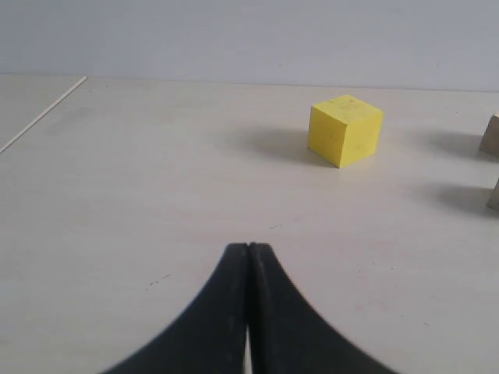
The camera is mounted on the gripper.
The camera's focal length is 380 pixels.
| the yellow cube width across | 8.6 cm. |
